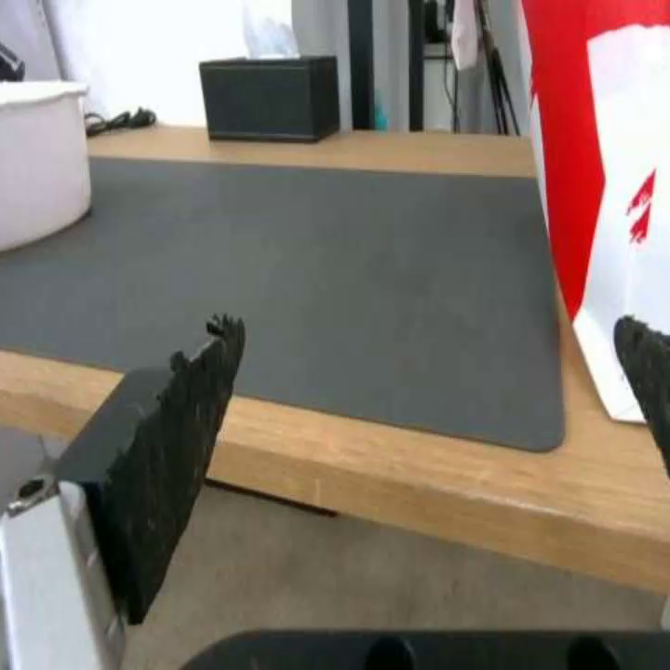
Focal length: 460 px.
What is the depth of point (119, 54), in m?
0.923
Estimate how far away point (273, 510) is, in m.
1.337
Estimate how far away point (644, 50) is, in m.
0.195
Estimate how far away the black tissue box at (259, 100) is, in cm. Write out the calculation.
Real span ≈ 22.7 cm
Endpoints: (204, 102), (337, 98)
Apparent span = √((337 − 204)² + (102 − 98)²) = 133 px
Depth = focal length × real span ÷ apparent span = 460 × 22.7 ÷ 133 = 78.5 cm
